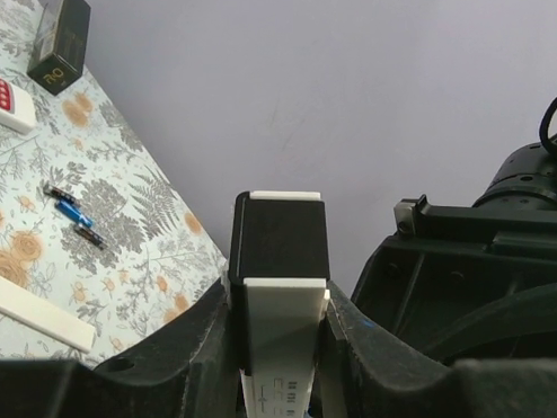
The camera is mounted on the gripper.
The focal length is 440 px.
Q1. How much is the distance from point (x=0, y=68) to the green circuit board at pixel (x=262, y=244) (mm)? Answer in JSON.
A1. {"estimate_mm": null}

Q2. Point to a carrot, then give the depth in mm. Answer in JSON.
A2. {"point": null, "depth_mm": null}

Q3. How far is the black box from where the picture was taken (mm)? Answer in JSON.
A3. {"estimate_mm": 531}

